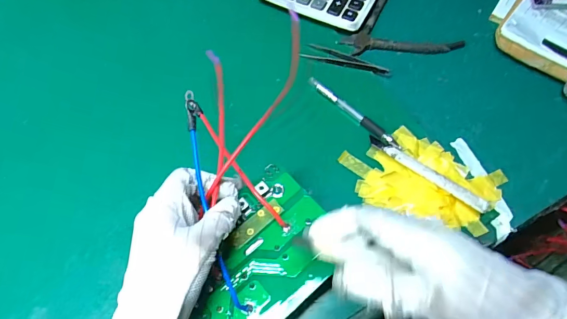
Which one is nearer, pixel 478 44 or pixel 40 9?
pixel 478 44

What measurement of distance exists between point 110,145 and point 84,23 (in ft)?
0.644

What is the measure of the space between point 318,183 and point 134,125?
1.207 feet

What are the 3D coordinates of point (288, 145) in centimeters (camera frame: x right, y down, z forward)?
(0.6, -1.6, 42.8)

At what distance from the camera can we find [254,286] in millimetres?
312

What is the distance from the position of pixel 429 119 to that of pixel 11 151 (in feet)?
1.885

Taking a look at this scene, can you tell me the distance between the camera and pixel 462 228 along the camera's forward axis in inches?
14.91

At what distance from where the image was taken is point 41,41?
0.579 metres

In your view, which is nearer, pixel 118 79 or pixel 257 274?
pixel 257 274

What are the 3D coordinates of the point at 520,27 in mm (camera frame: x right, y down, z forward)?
(298, -166, 474)

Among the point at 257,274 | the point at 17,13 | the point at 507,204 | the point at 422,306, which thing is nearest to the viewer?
the point at 422,306

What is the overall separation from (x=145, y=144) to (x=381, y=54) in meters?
0.404

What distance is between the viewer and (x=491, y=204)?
1.263 ft

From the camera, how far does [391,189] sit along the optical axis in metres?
0.393

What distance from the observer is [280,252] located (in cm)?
32.4

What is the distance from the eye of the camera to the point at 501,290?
230mm

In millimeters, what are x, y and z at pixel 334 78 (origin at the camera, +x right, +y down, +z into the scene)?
(62, -99, 461)

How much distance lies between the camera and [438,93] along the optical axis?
45.1 centimetres

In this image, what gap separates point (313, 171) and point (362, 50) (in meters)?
0.176

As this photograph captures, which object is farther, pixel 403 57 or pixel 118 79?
pixel 118 79

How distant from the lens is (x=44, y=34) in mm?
578

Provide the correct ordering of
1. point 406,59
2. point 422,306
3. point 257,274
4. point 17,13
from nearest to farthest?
point 422,306
point 257,274
point 406,59
point 17,13

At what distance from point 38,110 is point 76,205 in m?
0.154
